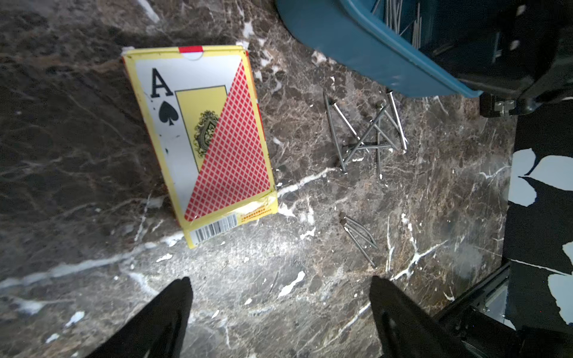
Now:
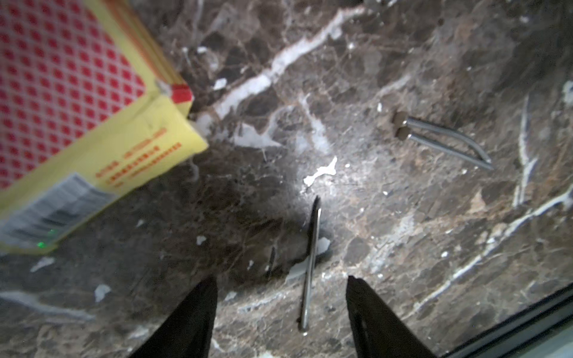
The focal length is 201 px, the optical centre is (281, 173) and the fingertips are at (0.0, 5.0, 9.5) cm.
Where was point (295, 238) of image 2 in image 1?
[289, 268]
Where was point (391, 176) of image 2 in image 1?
[336, 242]
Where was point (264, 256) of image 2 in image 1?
[272, 277]
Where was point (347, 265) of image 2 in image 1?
[310, 292]
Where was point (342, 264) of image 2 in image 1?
[307, 291]
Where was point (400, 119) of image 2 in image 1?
[342, 215]
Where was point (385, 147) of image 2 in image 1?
[335, 227]
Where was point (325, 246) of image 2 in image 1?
[302, 277]
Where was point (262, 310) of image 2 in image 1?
[260, 317]
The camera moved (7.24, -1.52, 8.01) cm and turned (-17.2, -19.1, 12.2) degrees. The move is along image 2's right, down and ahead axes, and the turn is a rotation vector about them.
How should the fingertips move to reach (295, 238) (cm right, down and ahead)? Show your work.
Match in image 1: (289, 268)
Lens distortion: small
Without the rotation = (289, 268) rotated by (17.2, 19.1, -12.2) degrees = (370, 195)
Parallax in x = 370 - 295 = 75 px
Pixels from centre = 370 - 281 = 89 px
Depth = (focal length * move right - pixels from centre * move ahead) / parallax = (201 * 7.24 - 89 * 8.01) / 75 = (1455.24 - 712.89) / 75 = 742.35 / 75 = 9.9 cm
Right of the camera: about 0.7 cm
Down from the camera: about 3.0 cm
From the fingertips = (right, down, depth) - fingertips = (0.7, 3.0, 9.9) - (0.0, 5.0, 9.5) = (0.7, -2.0, 0.4) cm
Would the fingertips close on that exact spot? maybe
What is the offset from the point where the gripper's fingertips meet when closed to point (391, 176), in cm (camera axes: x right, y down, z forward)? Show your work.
Match in image 1: (336, 242)
Lens distortion: small
Without the rotation = (336, 242) rotated by (17.2, 19.1, -12.2) degrees = (422, 163)
Parallax in x = 422 - 391 = 31 px
Pixels from centre = 422 - 281 = 141 px
Depth = (focal length * move right - pixels from centre * move ahead) / parallax = (201 * 7.24 - 141 * 8.01) / 31 = (1455.24 - 1129.41) / 31 = 325.83 / 31 = 10.5 cm
Right of the camera = (x - centre x) * depth / focal length = (391 - 281) * 10.5 / 201 = 5.7 cm
Down from the camera = (y - centre y) * depth / focal length = (176 - 173) * 10.5 / 201 = 0.2 cm
From the fingertips = (right, down, depth) - fingertips = (5.7, 0.2, 10.5) - (0.0, 5.0, 9.5) = (5.7, -4.8, 1.0) cm
Would the fingertips close on that exact spot? no
